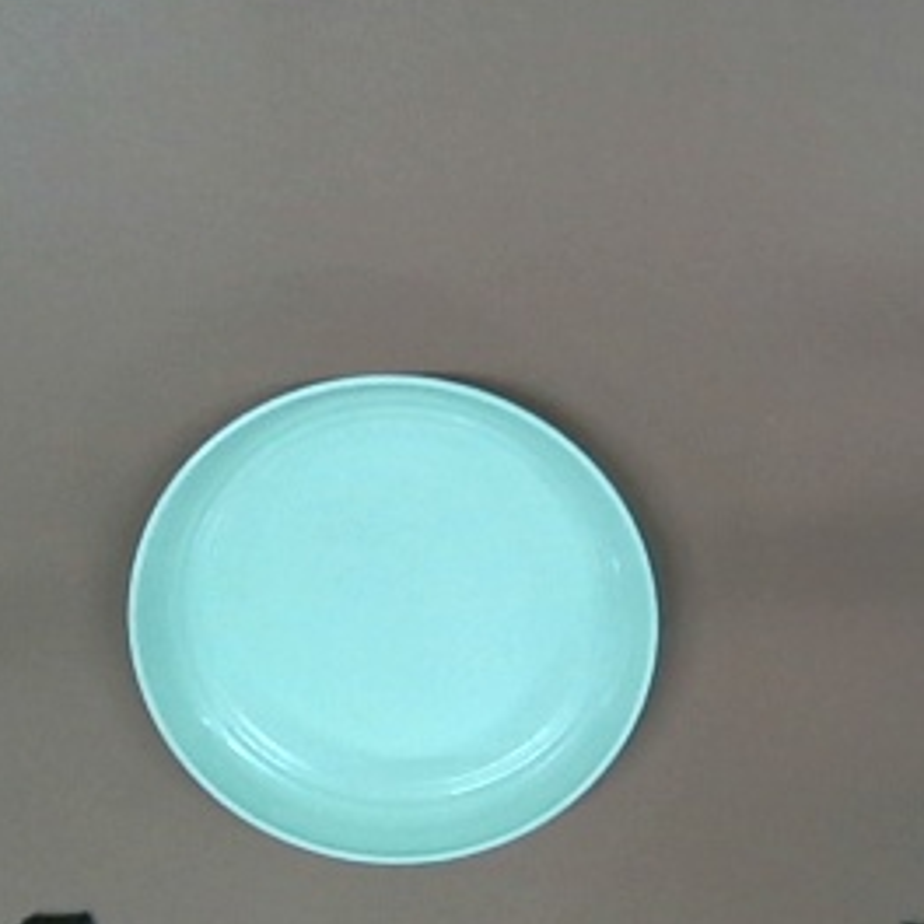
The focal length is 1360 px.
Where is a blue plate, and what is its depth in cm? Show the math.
Position in the image: (393, 621)
Edge pixels: (131, 619), (656, 619)
Apparent span = 656 − 131 = 525 px
Real span ≈ 19.7 cm
Distance from the camera = focal length × real span / apparent span = 1360 × 19.7 / 525 = 51.0 cm
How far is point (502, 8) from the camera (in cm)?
47.4
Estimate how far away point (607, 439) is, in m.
0.519
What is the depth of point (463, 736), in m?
0.546
